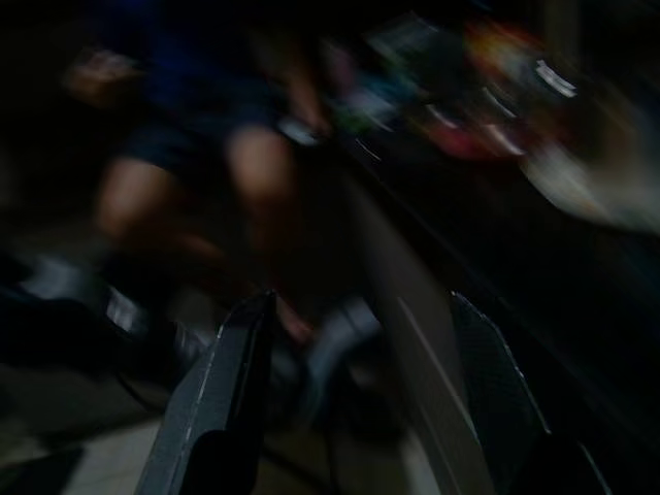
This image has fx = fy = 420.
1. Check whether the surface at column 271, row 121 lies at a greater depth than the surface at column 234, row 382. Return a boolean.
true
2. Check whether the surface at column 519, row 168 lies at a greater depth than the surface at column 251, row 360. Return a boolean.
true
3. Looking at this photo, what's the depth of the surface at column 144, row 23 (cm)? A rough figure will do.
It's 92 cm away.
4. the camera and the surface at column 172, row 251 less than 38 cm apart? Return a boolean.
false
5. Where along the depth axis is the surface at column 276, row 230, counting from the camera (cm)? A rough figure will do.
It's about 91 cm away.
